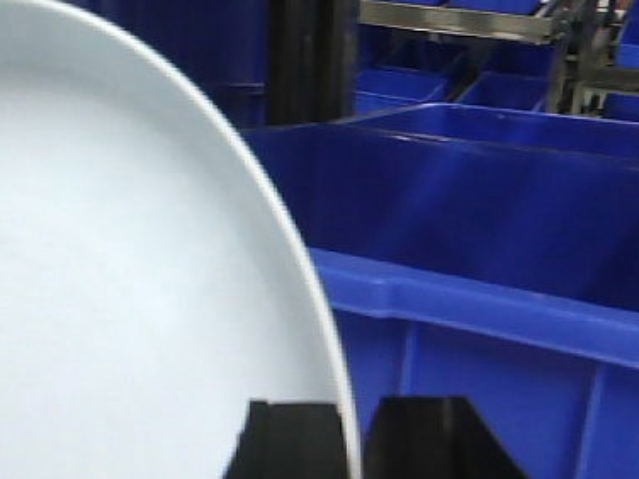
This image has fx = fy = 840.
farther object (the spot at (542, 191) | the white plate at pixel (31, 359)): the spot at (542, 191)
the white plate at pixel (31, 359) / the large blue bin at pixel (524, 236) distance: 25.1in
the large blue bin at pixel (524, 236) observed depth: 30.2in
